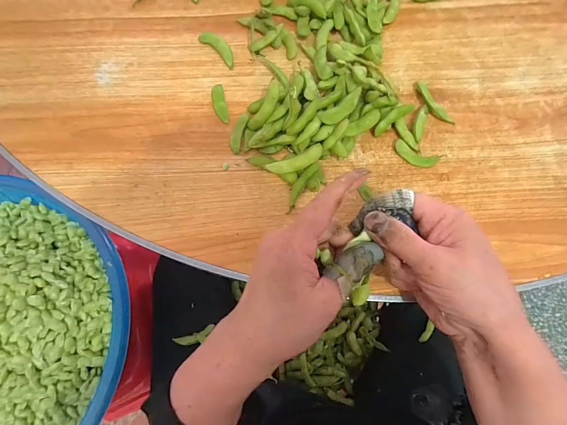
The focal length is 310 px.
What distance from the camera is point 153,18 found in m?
0.35

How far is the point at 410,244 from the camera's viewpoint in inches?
8.45

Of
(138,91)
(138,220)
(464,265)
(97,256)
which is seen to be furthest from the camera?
(97,256)

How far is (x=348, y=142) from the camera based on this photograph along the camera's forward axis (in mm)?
320

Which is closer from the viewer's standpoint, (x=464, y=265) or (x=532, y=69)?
(x=464, y=265)

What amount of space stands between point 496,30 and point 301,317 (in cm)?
40.4

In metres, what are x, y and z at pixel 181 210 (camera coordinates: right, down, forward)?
(-0.095, -0.002, 0.294)

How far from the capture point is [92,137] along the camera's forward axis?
0.31 meters

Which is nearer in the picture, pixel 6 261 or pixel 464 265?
pixel 464 265

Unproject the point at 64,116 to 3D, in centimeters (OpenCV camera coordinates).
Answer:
(-21.9, -9.6, 31.4)

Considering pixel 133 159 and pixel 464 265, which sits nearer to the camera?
pixel 464 265

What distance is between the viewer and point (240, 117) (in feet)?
1.04

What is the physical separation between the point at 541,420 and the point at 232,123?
0.34 metres

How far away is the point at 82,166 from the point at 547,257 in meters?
0.45

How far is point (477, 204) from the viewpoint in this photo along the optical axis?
0.30 meters

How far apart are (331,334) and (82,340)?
33.2 centimetres

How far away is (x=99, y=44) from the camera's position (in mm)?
343

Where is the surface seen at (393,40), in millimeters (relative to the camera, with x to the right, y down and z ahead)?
(125, -196, 357)

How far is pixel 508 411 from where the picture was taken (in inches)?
8.71

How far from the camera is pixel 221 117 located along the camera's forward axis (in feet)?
1.05

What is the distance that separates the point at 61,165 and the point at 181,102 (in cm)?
12.9

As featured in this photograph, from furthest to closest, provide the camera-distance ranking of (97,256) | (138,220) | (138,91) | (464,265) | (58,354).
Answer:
(97,256), (58,354), (138,91), (138,220), (464,265)

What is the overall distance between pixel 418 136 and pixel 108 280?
402 millimetres
